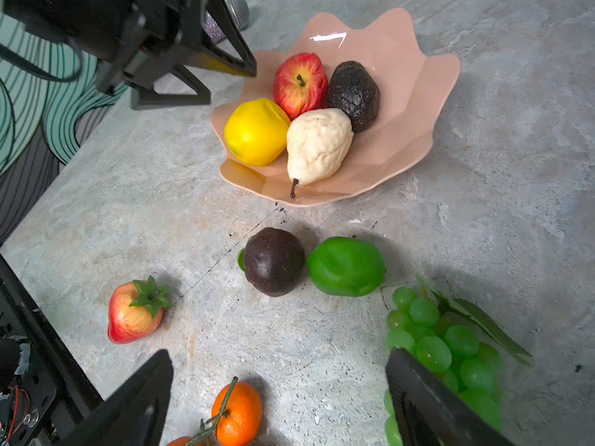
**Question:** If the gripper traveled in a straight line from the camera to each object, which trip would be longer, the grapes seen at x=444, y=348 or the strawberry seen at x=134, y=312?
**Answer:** the strawberry

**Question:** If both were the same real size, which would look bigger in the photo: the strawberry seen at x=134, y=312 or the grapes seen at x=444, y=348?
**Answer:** the grapes

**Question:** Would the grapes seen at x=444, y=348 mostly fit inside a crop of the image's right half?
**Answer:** yes

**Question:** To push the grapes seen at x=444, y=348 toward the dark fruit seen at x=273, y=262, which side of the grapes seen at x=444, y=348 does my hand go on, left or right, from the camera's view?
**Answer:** right

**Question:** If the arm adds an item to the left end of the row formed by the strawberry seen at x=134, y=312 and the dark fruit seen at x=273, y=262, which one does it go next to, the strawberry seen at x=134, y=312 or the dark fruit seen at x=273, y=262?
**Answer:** the strawberry

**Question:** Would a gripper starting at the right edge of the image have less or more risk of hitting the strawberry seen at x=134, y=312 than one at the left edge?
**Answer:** less

